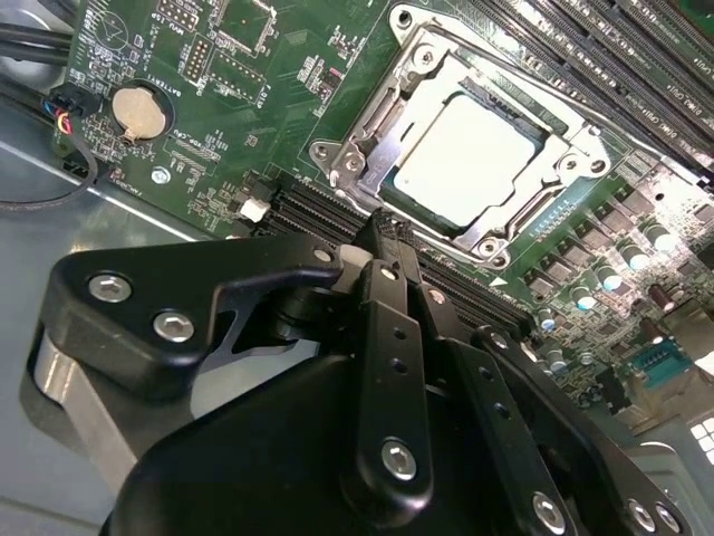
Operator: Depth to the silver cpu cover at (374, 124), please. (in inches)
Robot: 6.4 inches.
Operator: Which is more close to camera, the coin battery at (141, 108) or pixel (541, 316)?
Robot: The coin battery at (141, 108).
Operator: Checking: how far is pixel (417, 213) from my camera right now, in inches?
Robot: 7.3 inches.
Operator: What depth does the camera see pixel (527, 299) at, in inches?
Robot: 8.5 inches.
